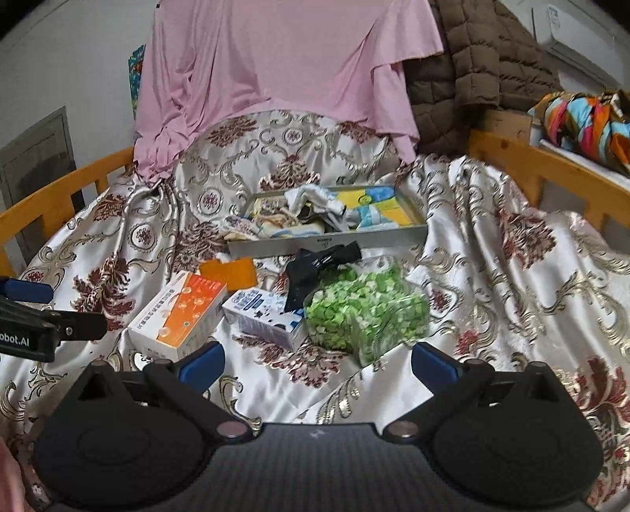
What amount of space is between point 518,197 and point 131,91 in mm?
1493

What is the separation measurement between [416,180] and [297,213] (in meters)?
0.41

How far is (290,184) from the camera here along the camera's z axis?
26.88 inches

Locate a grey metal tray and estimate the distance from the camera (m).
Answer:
(394,236), 0.467 m

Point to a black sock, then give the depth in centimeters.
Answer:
[319,263], 33.9 centimeters

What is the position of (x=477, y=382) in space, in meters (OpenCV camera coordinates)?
(0.048, 0.032, 0.074)

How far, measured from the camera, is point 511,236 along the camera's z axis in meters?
0.35

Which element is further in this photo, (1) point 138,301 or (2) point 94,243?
(2) point 94,243

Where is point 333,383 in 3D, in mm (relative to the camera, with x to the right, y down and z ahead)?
(15, 109, 282)

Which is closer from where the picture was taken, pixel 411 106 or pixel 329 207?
pixel 329 207

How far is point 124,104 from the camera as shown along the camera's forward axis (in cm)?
96.4

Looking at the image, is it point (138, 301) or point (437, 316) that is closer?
point (437, 316)

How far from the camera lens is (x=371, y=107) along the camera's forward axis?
90.0cm

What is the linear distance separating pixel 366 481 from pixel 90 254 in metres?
0.51

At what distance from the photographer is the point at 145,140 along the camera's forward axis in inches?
32.49

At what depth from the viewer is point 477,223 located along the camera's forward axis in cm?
42.0

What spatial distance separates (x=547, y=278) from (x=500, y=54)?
727 millimetres

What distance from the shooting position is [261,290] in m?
0.38

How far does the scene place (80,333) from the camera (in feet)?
0.45
